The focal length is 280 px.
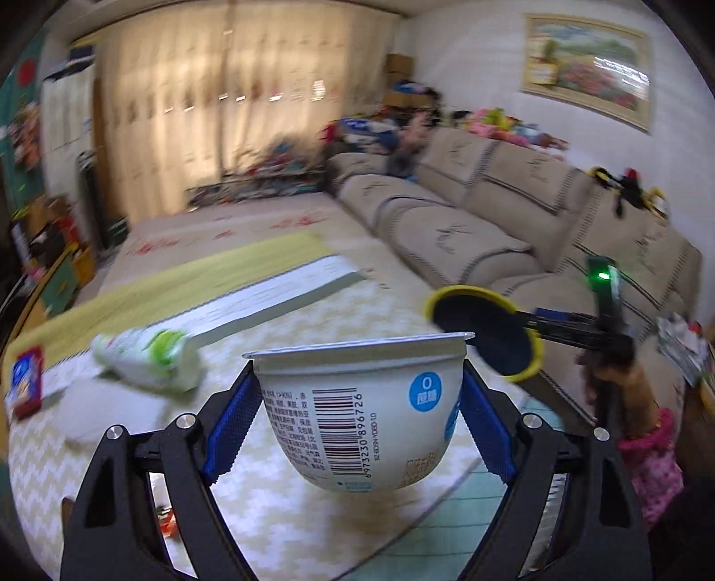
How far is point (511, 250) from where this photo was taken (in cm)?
116.5

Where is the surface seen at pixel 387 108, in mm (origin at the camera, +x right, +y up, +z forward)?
(325, 1881, 2307)

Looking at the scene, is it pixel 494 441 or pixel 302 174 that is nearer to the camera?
pixel 494 441

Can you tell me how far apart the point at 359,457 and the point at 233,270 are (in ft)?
1.225

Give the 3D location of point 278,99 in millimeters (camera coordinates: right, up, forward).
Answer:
(-752, 1920, 2141)

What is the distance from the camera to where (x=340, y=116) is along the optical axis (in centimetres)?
246.9

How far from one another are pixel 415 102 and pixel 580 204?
68.41 inches

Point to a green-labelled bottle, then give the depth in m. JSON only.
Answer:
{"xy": [145, 359], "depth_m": 0.200}

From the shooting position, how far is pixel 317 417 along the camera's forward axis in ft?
0.233

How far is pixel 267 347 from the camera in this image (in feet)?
0.978

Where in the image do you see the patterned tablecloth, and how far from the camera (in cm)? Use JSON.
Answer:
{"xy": [286, 527], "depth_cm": 15.2}

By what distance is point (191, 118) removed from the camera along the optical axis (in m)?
1.888

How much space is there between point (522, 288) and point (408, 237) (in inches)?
26.52

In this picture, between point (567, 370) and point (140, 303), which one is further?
point (567, 370)

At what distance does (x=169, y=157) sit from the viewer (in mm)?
1978

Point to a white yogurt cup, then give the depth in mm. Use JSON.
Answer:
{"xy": [362, 415], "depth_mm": 70}

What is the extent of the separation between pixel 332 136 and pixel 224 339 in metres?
2.599

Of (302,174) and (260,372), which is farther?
(302,174)

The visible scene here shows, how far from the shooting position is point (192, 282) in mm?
351

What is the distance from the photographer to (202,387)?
24.3 centimetres

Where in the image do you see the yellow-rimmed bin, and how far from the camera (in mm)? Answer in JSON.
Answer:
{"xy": [484, 330], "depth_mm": 552}
